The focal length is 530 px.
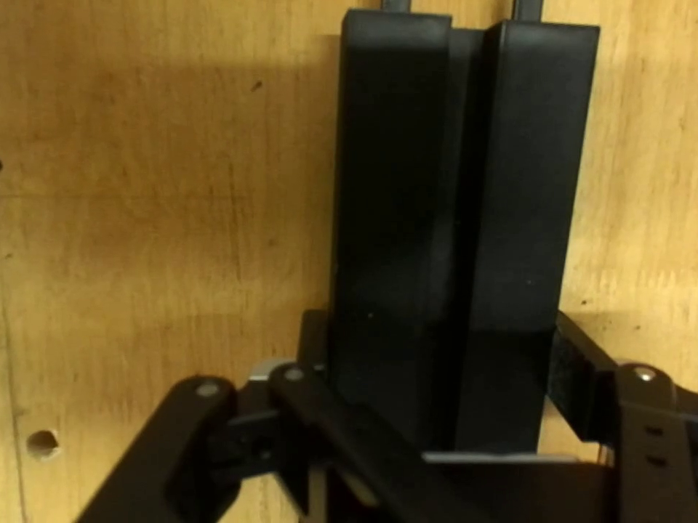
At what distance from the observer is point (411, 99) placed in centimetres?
13.4

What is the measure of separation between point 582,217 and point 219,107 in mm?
117

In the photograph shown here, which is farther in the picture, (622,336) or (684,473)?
(622,336)

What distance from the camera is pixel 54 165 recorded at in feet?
0.514

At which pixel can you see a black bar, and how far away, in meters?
(448, 224), 0.150 meters

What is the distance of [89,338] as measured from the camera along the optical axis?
6.53 inches

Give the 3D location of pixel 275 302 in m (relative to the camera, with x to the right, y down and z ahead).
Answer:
(-0.023, 0.013, 0.168)

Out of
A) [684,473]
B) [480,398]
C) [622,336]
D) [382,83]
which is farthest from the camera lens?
[622,336]

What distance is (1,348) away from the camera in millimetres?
164

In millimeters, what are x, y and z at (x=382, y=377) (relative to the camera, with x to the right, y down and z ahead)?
(9, 33, 150)

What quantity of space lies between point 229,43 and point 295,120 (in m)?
0.029

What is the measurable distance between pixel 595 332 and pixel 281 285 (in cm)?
10.4

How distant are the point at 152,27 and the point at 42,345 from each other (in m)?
0.103

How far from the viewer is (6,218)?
0.158 meters

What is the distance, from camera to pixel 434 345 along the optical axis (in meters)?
0.157

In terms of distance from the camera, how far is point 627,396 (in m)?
0.112

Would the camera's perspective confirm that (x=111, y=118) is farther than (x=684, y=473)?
Yes

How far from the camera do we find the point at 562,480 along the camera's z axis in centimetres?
9.2
